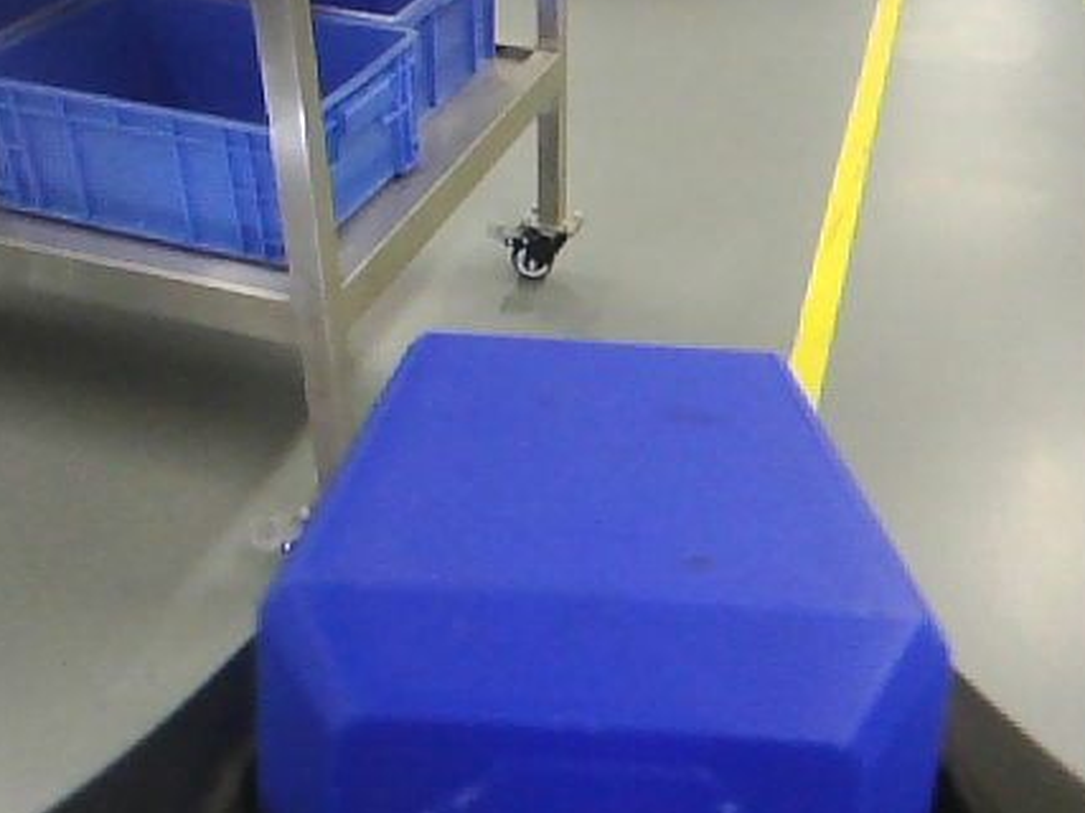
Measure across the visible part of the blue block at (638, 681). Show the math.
True span ≈ 4.7 cm
Edges: (262, 684), (948, 680)
Apparent span = √((948 - 262)² + (684 - 680)²) = 686 px
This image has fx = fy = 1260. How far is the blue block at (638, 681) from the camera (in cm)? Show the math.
Distance = focal length · true span / apparent span = 1260 · 4.7 / 686 = 8.6 cm
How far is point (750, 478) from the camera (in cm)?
10.4
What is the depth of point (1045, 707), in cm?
138.4
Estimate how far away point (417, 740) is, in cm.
7.7
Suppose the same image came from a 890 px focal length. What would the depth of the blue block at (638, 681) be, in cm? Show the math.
Distance = focal length · true span / apparent span = 890 · 4.7 / 686 = 6.1 cm
